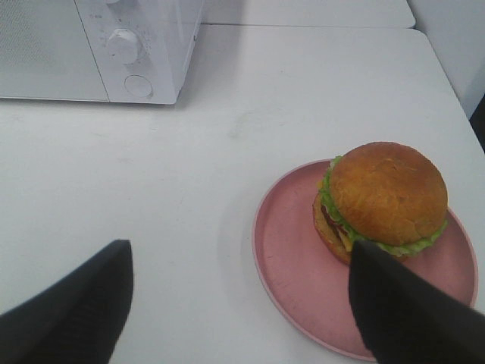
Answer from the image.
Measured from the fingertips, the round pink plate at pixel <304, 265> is 263 millimetres away.
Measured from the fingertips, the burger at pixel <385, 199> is 219 millimetres away.
